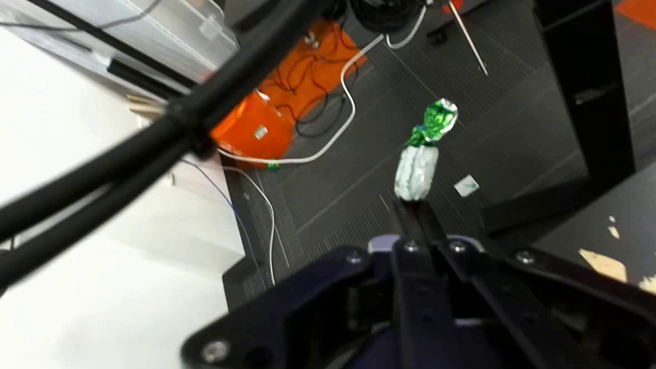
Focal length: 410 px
- the spot at column 462, row 77 camera distance: 1.41 meters
- larger camera distance the spot at column 247, row 291 or the spot at column 505, row 61: the spot at column 247, row 291
- the spot at column 554, row 134 vs the spot at column 597, row 278 nearer: the spot at column 597, row 278
- the spot at column 105, row 19 distance from viewpoint: 1.38 meters
- the spot at column 550, row 58 depth (from camera): 0.57 meters
- point-to-point distance the spot at column 550, row 58–the spot at column 462, row 77: 0.87 meters
